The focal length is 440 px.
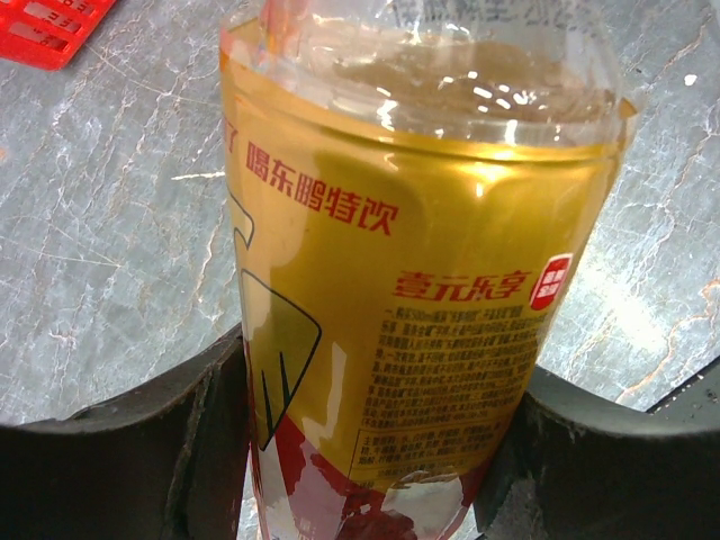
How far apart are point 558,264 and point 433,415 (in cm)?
3.5

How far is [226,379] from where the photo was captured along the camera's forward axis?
0.105 metres

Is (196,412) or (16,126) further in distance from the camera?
(16,126)

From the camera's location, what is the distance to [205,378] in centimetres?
9.4

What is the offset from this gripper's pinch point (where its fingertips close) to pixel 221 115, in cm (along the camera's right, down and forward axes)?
(-9.7, -12.6, 15.0)

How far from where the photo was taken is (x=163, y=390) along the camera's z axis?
0.283 ft

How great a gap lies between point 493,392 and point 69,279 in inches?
13.41

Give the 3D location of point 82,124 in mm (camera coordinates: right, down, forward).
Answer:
(-201, -104, 308)

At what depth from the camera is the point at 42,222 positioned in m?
0.318

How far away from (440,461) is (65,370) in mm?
341

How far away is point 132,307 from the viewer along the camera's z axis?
317mm

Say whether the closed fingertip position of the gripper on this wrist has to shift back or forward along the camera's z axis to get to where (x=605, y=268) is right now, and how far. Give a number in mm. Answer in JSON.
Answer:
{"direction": "forward", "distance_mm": 136}

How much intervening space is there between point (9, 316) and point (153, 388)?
32.8 cm

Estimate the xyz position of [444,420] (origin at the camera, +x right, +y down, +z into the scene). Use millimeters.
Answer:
(14, 28, 82)

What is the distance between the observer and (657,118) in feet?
0.901

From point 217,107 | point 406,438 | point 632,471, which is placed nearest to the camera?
point 632,471

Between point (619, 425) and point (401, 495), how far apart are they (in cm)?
4.8

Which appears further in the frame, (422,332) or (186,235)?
(186,235)

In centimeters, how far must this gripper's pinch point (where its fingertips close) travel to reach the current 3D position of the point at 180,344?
21.6

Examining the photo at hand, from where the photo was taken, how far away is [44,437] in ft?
0.154

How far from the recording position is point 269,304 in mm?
75

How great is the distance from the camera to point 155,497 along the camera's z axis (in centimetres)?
7.0

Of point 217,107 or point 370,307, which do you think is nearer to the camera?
point 370,307

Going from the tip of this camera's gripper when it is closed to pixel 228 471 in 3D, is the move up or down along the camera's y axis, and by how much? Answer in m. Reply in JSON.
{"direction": "down", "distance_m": 0.029}

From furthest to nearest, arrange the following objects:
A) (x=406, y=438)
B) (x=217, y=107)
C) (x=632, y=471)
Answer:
(x=217, y=107), (x=406, y=438), (x=632, y=471)

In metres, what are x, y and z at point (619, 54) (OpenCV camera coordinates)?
(0.158, -0.136, 0.273)

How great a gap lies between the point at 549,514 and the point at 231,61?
8.7cm
